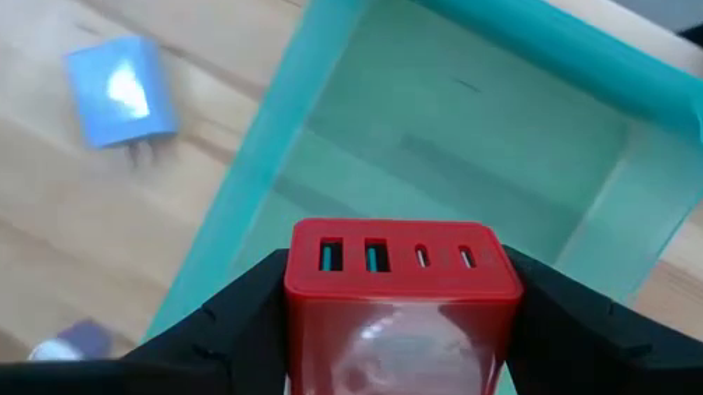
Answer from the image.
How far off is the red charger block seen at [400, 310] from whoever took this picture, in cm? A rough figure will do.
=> 8
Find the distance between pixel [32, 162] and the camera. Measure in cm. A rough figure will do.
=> 29
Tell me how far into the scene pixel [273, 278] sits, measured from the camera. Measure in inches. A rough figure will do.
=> 3
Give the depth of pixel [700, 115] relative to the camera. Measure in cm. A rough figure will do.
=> 21
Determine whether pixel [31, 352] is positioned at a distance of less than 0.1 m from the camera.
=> No
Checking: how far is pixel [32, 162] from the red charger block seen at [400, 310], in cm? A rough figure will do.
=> 30
